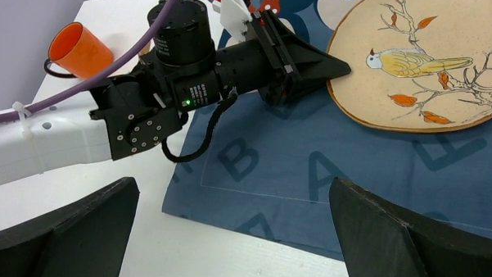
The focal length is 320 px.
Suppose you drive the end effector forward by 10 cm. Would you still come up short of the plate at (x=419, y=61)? Yes
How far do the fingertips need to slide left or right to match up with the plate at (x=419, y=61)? Right by 0.208 m
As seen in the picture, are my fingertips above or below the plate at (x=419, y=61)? Below
